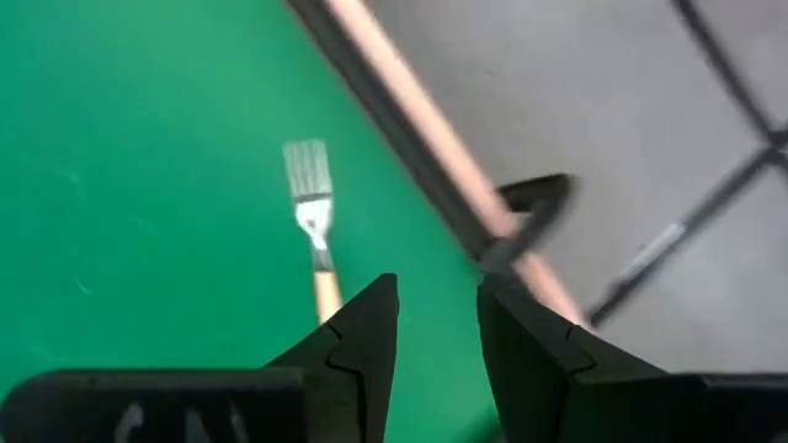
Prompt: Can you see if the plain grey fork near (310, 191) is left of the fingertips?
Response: yes

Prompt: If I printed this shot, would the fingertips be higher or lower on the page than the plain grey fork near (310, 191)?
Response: lower

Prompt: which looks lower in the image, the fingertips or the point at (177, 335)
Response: the point at (177, 335)

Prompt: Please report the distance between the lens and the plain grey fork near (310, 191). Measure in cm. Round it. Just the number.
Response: 29

